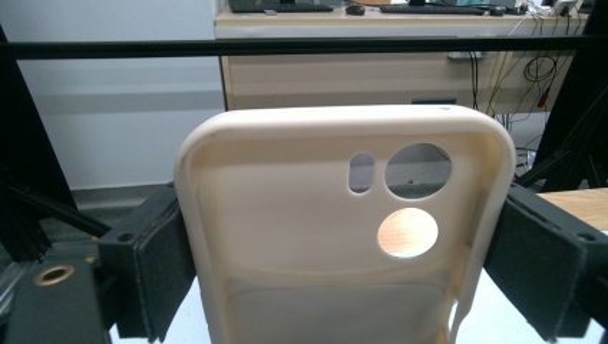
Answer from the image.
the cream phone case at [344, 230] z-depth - 0.081 meters
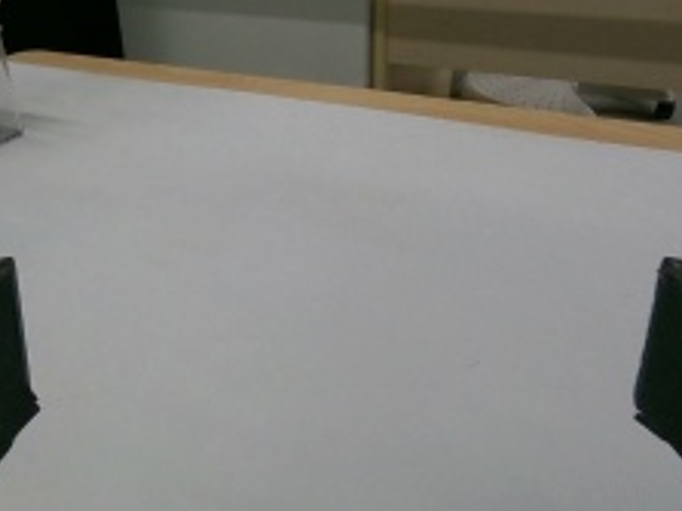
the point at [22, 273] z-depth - 0.291 meters
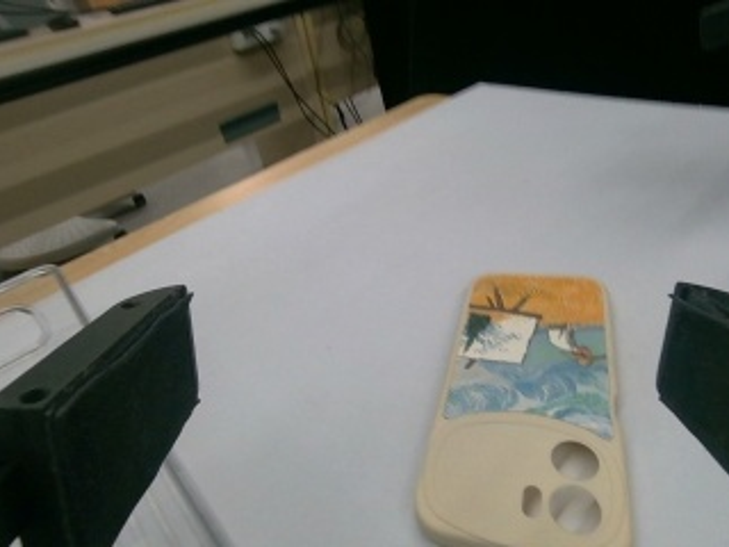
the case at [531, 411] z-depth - 0.224 meters
